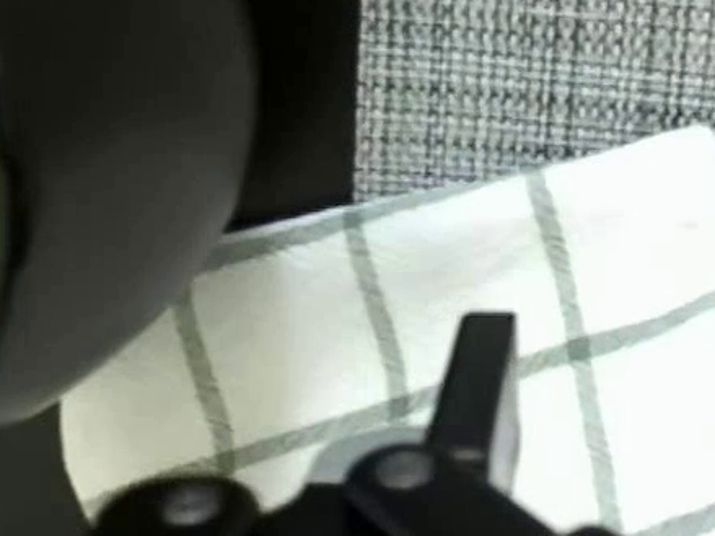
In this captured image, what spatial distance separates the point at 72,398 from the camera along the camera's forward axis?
0.814 ft

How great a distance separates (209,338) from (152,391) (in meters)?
0.015

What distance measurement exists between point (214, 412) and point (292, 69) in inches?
2.69

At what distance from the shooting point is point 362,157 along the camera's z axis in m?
0.242

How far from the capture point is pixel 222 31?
18.5 centimetres

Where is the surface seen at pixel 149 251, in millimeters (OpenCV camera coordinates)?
(-27, -2, 171)

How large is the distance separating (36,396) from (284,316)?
7.9cm

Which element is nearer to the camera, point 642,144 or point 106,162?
point 106,162

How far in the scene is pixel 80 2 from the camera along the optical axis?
5.94 inches

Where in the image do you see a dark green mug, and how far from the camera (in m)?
(126, 49), 0.157 m

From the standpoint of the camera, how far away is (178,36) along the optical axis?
0.170 meters

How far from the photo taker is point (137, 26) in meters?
0.161

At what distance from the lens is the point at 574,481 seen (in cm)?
21.1

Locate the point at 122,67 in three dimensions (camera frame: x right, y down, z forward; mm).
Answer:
(-28, -25, 156)

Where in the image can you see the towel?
(598, 329)

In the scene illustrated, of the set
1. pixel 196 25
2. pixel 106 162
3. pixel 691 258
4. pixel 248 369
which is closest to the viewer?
pixel 106 162

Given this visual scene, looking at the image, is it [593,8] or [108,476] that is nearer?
[593,8]

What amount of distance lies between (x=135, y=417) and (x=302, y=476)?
0.034 meters

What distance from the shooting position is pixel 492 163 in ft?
0.787
